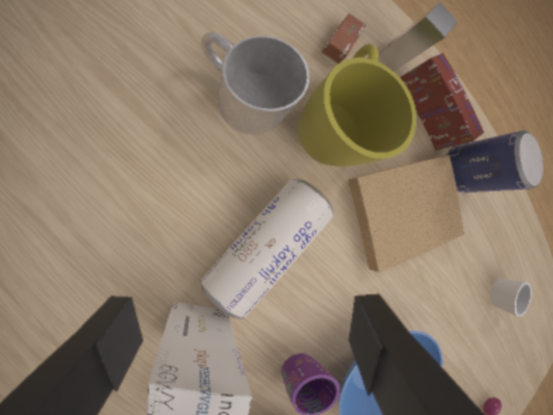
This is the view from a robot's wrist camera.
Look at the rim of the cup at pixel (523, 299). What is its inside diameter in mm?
46 mm
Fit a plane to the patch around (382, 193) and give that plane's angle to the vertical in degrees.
90°
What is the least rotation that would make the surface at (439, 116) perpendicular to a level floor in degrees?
0°
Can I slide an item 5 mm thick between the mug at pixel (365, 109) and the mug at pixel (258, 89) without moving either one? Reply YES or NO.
YES
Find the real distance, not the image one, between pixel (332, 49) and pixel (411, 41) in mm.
91 mm
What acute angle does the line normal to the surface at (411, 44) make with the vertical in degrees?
90°
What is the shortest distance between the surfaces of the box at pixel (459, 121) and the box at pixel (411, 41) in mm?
10 mm
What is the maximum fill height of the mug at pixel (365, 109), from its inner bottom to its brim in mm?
89 mm
